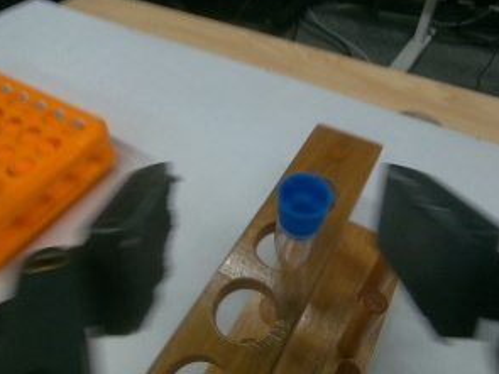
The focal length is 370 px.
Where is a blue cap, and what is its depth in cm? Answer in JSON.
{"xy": [305, 188], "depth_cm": 11.4}
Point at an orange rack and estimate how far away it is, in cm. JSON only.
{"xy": [10, 151], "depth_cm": 24.9}
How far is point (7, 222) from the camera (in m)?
0.221
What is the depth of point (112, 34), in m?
0.451
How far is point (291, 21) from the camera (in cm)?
168.6
